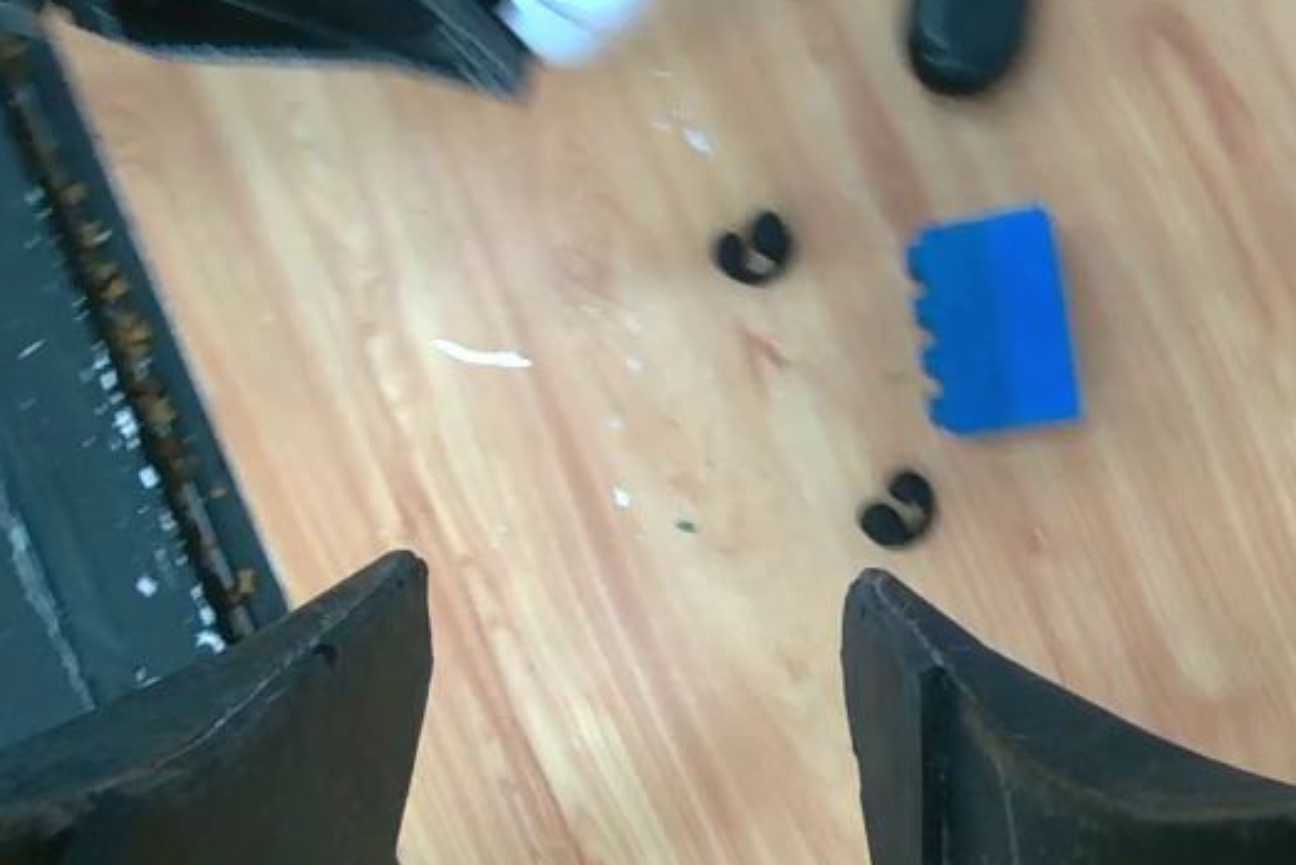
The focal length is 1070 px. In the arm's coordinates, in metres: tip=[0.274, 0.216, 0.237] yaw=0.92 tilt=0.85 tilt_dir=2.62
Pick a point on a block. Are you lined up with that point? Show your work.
Block: pixel (989, 298)
Going straight down, the gripper lands at: (762, 480)
Offset right in the picture ≈ 0.072 m
Offset up in the picture ≈ 0.057 m
Picture right, in the arm's axes = (cos(yaw), sin(yaw)) = (cos(0.92), sin(0.92)) = (0.606, 0.796)
Picture up, in the arm's axes = (-sin(yaw), cos(yaw)) = (-0.796, 0.606)
Move = offset right × picture right + offset up × picture up = 0.072 × (0.606, 0.796) + 0.057 × (-0.796, 0.606) = (-0.002, 0.092) m
Target = tip + move = (0.274, 0.216) + (-0.002, 0.092) = (0.272, 0.308) m
Distance to move = √((-0.002)² + 0.092²) = 0.092 m
Lined up (within 0.02 m)? 0.092 ≥ 0.02, so no
